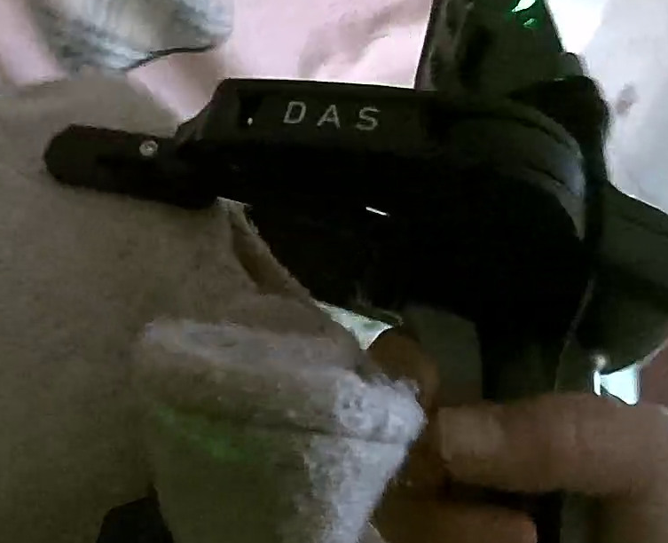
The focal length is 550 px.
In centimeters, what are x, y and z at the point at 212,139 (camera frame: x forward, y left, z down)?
(12.1, 2.7, -3.0)

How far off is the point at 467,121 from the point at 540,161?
0.053 feet

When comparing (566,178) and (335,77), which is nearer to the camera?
(566,178)

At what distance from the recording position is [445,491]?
4.71 inches

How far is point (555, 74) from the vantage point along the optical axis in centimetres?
12.9

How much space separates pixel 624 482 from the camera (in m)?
0.104

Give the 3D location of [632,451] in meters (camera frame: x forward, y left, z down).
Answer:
(0.103, -0.067, 0.036)

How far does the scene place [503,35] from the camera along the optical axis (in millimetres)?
134

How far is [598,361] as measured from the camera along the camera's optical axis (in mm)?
136

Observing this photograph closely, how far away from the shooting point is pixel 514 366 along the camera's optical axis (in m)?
0.126

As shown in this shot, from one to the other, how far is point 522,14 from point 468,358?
0.096 meters

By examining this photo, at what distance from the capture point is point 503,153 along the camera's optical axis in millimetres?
100

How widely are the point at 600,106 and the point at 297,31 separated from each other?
42.4cm

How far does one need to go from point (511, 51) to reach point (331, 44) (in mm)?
435

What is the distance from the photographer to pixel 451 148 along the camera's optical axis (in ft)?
0.335

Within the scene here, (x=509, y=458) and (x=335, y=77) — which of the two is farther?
(x=335, y=77)

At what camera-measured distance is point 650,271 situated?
10.9 cm

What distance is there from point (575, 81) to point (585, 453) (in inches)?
3.46

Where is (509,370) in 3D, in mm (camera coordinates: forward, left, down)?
(126, -43, 22)

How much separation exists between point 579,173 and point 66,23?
39.4 centimetres
